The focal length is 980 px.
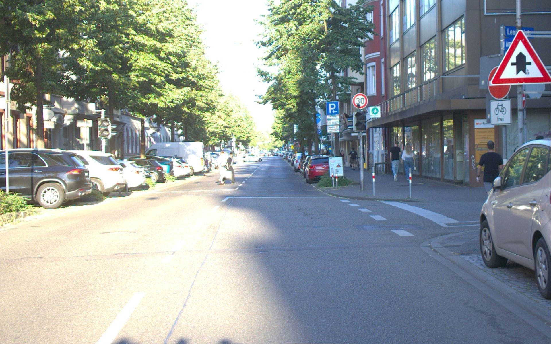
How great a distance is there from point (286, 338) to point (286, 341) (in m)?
0.08

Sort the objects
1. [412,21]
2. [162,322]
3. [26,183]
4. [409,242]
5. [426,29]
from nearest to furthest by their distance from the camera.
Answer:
[162,322] → [409,242] → [26,183] → [426,29] → [412,21]

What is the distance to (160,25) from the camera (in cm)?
4707

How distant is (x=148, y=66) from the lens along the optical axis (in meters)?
48.3

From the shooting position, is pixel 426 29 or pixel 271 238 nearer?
pixel 271 238

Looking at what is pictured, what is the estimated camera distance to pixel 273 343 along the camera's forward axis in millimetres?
7736

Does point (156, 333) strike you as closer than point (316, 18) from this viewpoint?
Yes

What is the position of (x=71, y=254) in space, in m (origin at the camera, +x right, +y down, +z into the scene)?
(-3.05, 1.28, 14.81)

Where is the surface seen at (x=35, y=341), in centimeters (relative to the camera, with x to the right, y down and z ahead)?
(-194, 140, 799)

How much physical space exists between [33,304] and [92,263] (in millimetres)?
3591

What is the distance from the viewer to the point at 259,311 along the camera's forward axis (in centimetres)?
928

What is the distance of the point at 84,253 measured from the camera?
48.8 ft

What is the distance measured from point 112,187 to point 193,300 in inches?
1045

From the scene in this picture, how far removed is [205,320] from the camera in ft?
29.0

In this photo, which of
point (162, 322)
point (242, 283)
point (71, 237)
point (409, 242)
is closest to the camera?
point (162, 322)

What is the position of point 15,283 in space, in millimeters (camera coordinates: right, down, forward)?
(-3021, 1337, 11489)

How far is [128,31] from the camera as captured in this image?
4812 cm

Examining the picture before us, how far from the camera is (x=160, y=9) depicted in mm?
48078

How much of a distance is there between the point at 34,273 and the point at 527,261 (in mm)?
6051

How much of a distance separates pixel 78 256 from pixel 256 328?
6827 mm

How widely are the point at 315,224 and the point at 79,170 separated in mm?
11316

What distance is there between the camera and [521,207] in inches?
429

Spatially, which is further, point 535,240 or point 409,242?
point 409,242
